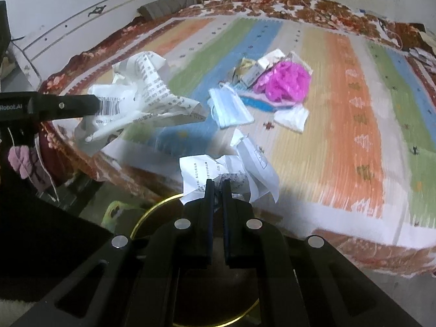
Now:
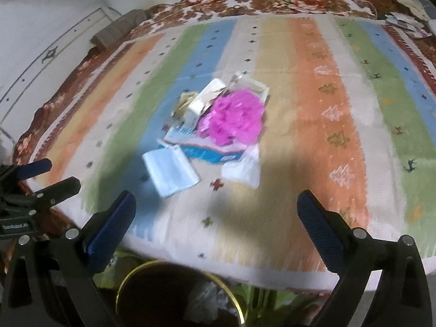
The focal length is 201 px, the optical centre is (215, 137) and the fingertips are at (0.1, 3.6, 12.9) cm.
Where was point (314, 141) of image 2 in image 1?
[343, 115]
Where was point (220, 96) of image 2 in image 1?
[280, 62]
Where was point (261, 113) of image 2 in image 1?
[309, 81]
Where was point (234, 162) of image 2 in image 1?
[285, 111]
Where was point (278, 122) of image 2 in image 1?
[316, 97]
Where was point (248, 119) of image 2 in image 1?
[298, 84]
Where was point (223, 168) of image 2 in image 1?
[275, 114]
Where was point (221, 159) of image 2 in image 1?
[273, 109]
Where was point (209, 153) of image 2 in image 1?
[262, 104]
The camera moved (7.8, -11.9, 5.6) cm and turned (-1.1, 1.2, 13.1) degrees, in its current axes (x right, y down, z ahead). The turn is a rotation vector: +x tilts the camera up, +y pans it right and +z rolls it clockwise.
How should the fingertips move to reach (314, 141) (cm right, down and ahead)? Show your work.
Same point in image 1: (343, 115)
Lens distortion: too large to triangulate
Estimated depth ≈ 30.9 cm
Right of the camera ≈ 16.7 cm
Down from the camera ≈ 0.7 cm
From the fingertips = (right, down, depth) − fingertips = (16.7, 0.7, 30.9) − (0.1, 3.6, 12.9) = (16.6, -2.9, 18.0) cm
Between the fingers? no
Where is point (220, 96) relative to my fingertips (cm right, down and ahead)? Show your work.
Same point in image 1: (280, 62)
Lens distortion: too large to triangulate
Estimated depth ≈ 32.1 cm
Right of the camera = (x − centre x) × depth ÷ focal length = (220 − 215) × 32.1 ÷ 201 = 0.8 cm
Down from the camera = (y − centre y) × depth ÷ focal length = (96 − 137) × 32.1 ÷ 201 = -6.5 cm
From the fingertips = (right, down, depth) − fingertips = (0.8, -6.5, 32.1) − (0.1, 3.6, 12.9) = (0.7, -10.1, 19.2) cm
Between the fingers? no
